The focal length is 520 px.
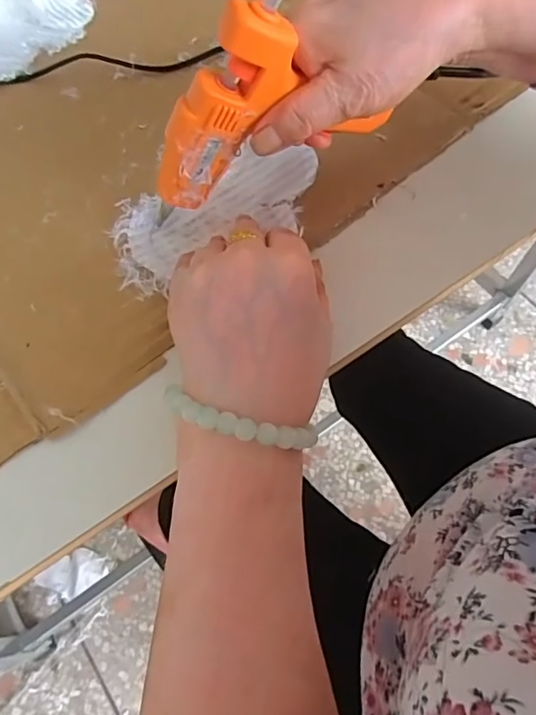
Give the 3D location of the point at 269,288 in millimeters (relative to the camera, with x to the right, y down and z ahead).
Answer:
(0, -33, 236)

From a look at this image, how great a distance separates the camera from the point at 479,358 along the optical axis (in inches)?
46.20

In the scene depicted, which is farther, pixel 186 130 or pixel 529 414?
pixel 529 414

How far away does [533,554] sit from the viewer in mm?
206

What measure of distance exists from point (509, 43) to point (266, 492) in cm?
24.3

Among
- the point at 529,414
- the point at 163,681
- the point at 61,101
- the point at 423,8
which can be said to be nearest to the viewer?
the point at 163,681

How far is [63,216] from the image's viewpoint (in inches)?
13.06

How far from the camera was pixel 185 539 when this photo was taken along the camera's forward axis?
0.763 feet

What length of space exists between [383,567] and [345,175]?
261 mm

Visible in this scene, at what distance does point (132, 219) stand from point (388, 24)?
0.578 feet

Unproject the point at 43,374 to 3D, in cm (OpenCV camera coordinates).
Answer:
(-12.7, 0.8, 28.5)

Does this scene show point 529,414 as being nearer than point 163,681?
No

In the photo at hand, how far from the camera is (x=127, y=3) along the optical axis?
0.430m

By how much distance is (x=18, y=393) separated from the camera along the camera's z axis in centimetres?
28.1

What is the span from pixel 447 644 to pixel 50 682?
3.279 ft

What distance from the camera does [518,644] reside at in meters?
0.169

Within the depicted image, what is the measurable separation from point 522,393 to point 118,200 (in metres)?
1.041

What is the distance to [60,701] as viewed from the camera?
92.8 cm

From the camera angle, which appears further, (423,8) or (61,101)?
(61,101)

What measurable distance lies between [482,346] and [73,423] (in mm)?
1079

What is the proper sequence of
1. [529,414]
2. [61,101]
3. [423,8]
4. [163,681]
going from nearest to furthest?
[163,681]
[423,8]
[61,101]
[529,414]

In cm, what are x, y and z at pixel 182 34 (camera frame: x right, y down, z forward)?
(-7.1, -26.6, 40.9)

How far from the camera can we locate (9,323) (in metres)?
0.298
